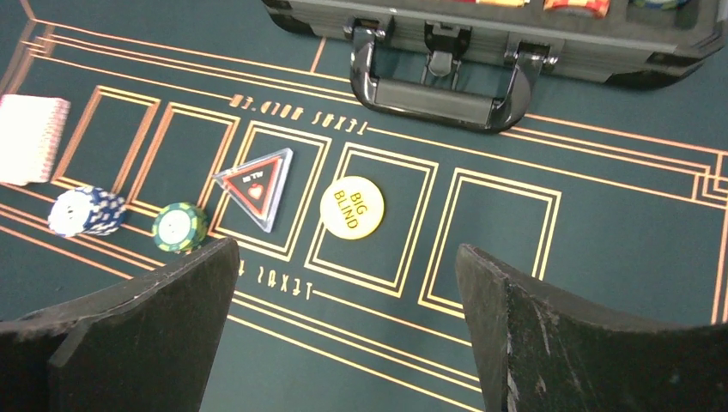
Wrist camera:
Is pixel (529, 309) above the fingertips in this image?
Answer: Nope
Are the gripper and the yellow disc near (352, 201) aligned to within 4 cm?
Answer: Nope
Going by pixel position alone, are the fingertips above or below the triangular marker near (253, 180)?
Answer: Below
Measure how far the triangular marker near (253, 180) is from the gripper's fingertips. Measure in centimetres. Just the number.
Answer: 18.0
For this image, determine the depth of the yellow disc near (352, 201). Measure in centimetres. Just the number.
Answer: 29.1
